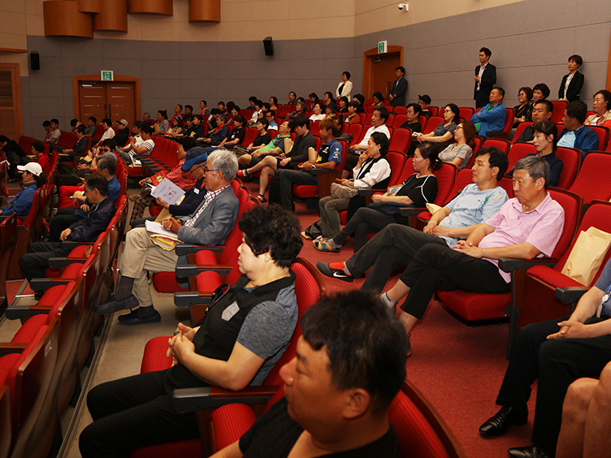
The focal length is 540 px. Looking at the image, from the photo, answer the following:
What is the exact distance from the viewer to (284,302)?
1665 mm

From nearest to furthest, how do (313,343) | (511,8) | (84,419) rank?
(313,343) < (84,419) < (511,8)

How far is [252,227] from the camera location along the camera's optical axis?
1.78 metres

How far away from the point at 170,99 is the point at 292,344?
14110 millimetres

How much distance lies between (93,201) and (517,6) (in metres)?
6.59

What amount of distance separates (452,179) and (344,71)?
9.35 m

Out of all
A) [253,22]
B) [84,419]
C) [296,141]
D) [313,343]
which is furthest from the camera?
[253,22]

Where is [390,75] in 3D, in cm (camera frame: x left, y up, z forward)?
(-182, 328, 1153)

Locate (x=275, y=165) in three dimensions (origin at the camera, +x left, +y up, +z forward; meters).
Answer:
(0.35, 0.76, 6.48)

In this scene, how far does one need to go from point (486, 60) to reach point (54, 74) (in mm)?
11336

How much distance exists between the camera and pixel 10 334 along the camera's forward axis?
334 centimetres

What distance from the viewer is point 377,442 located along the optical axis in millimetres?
1008

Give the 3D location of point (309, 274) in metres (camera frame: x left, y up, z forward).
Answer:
(-0.01, -0.15, 1.78)

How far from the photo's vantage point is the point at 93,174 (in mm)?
4176

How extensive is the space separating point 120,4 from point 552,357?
14568 millimetres

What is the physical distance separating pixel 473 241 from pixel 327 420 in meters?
2.43

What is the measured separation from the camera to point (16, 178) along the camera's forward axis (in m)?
11.4

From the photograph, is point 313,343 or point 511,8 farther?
point 511,8

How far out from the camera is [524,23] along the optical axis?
762 cm

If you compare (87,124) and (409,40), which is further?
(87,124)

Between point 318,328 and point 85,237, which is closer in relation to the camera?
point 318,328

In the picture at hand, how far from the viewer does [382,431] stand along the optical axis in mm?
1017

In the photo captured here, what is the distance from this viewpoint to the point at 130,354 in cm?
298
